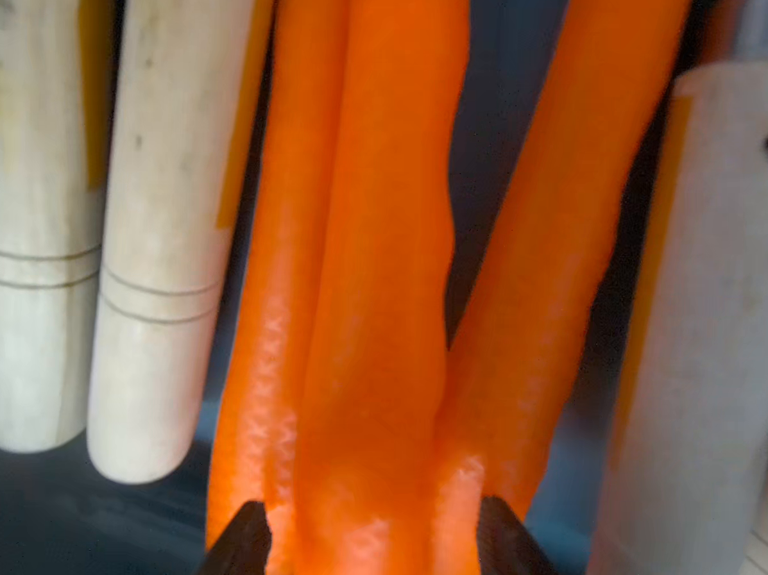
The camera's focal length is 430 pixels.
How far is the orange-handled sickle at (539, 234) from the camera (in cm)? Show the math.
Actual size ≈ 2.1 cm
Edge pixels: (496, 221), (609, 256)
Apparent size = √((609 − 496)² + (256 − 221)²) = 118 px
Depth = focal length × actual size / apparent size = 430 × 2.1 / 118 = 7.7 cm
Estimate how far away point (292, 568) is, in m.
0.087
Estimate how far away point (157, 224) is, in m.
0.080
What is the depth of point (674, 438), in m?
0.076
